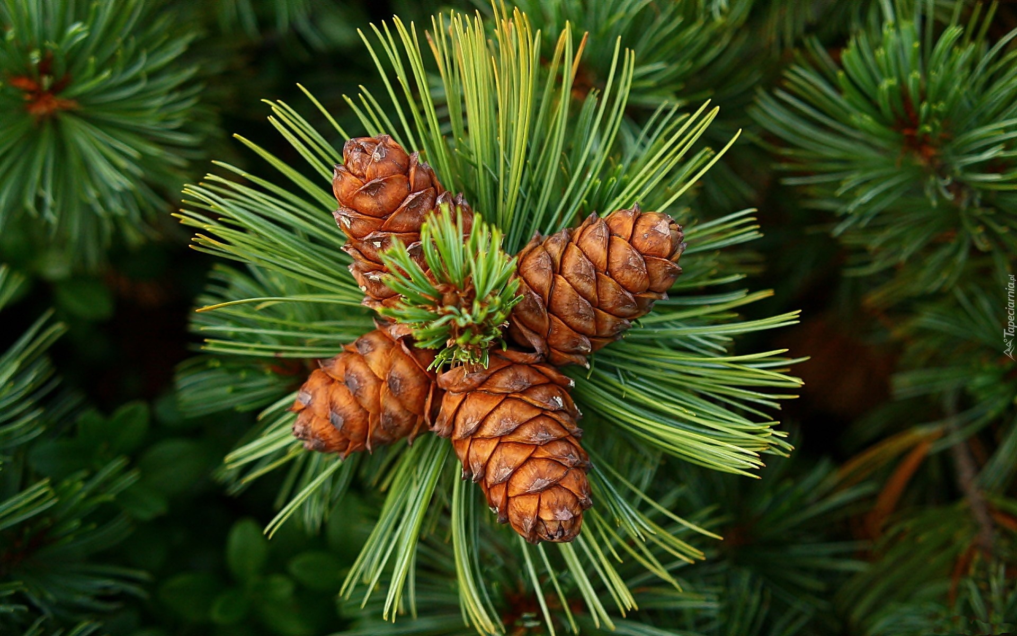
The brown pine cone at <520, 443> appears at a camera distance of 30 centimeters.
From the lens, the spot at <944, 482> is about 52 centimeters away.
Between the cluster of pine cones and the brown twig at <970, 480>, the object deeper in the scene is the brown twig.
